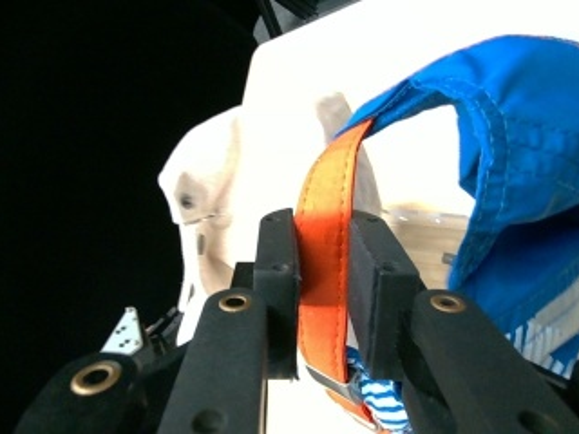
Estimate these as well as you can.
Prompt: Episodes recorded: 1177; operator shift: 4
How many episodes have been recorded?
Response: 1177 episodes have been recorded.

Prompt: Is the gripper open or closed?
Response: Closed on something

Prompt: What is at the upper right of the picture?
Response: It is a piece of blue fabric with stitched edges.

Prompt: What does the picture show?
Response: A black two-fingered gripper holds an orange strap attached to blue fabric, above a bright white surface with a dark area to the left.

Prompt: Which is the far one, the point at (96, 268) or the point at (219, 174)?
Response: Between the point at (219, 174) and the point at (96, 268), the one that lies farther from the camera is the point at (96, 268).

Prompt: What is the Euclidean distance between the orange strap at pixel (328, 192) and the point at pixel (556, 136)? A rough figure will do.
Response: The direct distance between the orange strap at pixel (328, 192) and the point at pixel (556, 136) works out to 6 cm.

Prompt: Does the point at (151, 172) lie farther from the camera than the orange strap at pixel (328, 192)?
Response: yes

